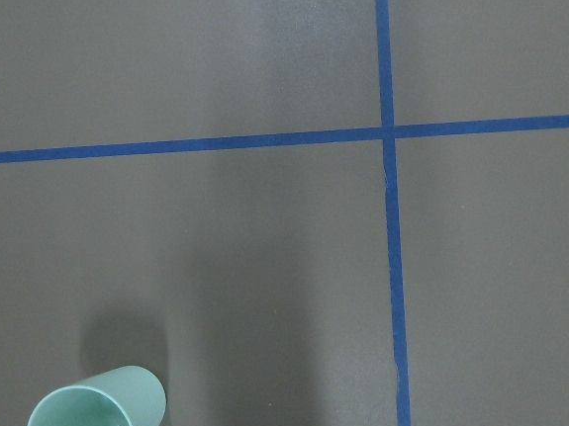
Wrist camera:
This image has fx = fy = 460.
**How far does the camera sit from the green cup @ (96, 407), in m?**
0.373

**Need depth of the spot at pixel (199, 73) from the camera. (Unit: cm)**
38.8

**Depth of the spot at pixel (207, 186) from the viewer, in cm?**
38.4

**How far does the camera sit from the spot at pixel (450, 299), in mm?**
362

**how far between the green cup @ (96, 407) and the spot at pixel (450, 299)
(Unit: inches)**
11.7

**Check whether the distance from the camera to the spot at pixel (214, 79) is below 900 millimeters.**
yes

